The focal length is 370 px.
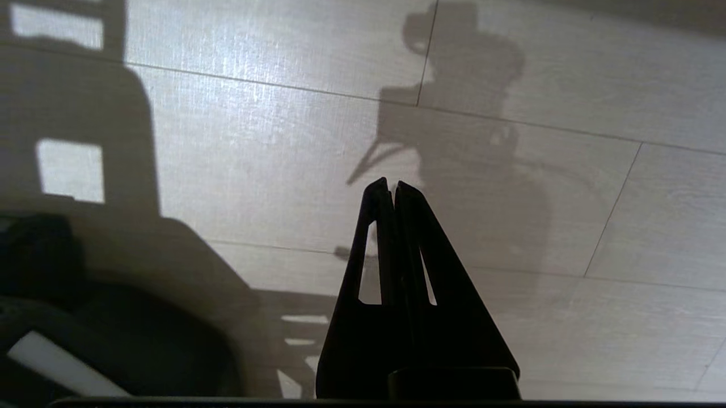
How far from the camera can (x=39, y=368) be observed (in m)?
0.247

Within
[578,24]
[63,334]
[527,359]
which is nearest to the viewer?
[63,334]

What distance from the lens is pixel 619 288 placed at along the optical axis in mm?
502

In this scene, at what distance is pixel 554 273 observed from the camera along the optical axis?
485mm

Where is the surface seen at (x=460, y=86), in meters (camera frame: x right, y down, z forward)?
(0.102, -0.126, 0.392)

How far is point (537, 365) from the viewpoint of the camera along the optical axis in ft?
1.802

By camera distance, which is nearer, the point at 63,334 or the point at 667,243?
the point at 63,334

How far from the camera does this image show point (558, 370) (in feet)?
1.823

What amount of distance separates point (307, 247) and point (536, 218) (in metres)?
0.287

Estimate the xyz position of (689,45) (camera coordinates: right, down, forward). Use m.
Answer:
(0.342, -0.168, 0.384)

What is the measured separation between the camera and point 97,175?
1.357 feet

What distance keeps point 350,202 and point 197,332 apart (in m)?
0.269

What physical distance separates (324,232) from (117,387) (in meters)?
0.247

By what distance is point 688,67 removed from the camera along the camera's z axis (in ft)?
1.287

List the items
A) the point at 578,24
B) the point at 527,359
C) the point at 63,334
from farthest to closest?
the point at 527,359 → the point at 578,24 → the point at 63,334

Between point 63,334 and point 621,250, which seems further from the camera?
point 621,250

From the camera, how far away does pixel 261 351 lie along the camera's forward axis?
0.522 meters

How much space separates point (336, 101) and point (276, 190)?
0.124m

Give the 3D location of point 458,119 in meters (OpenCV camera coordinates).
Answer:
(0.103, -0.094, 0.405)

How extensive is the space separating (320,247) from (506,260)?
0.785 ft

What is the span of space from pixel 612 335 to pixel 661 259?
0.429 feet

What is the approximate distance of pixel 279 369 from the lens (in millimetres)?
537
